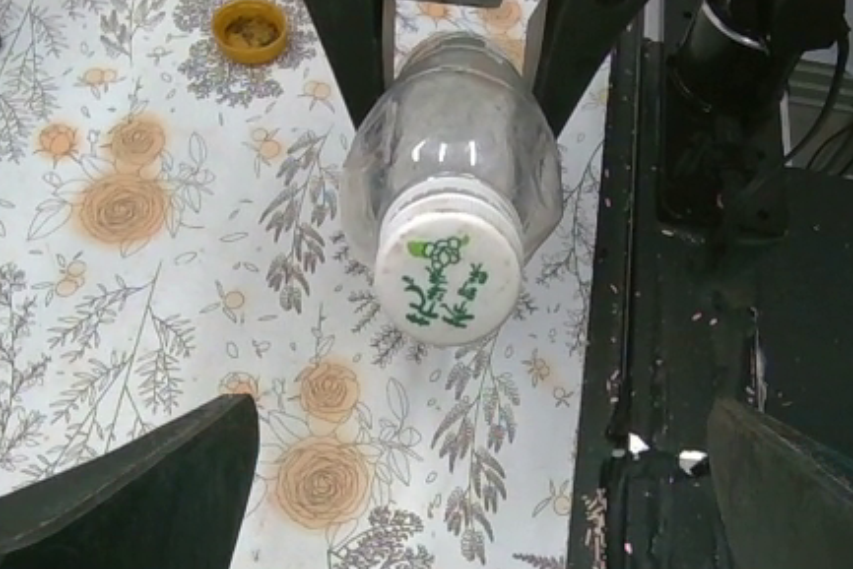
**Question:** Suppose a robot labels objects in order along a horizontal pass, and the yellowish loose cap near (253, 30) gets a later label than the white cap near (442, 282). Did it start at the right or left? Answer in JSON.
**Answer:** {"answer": "right"}

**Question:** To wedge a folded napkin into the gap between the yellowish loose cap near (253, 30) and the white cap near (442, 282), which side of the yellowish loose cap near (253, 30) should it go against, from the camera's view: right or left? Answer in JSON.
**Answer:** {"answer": "right"}

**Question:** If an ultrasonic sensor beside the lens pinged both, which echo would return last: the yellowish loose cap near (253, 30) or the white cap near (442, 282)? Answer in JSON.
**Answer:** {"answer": "the yellowish loose cap"}

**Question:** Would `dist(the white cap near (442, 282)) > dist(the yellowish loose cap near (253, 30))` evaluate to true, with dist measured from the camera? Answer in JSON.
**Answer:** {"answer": "no"}

